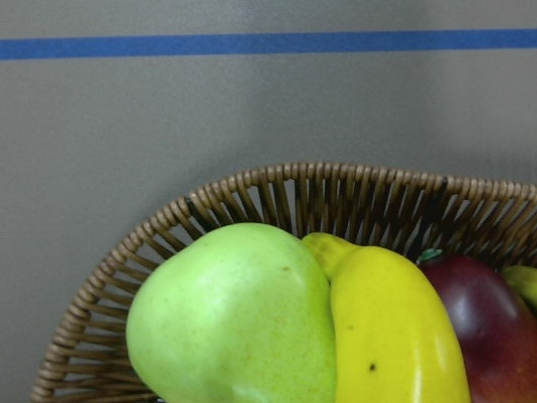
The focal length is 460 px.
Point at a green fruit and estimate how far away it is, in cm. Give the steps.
Pixel: (229, 327)
Opposite edges: (139, 290), (334, 354)
Apparent span = √((334 - 139)² + (354 - 290)²) = 205 px
Actual span ≈ 7.0 cm
Depth = focal length × actual span / apparent span = 460 × 7.0 / 205 = 15.7 cm
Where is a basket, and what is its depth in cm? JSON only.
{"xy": [91, 402], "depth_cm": 19.3}
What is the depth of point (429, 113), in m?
0.23
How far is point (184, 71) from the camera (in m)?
0.23
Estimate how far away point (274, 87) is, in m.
0.23
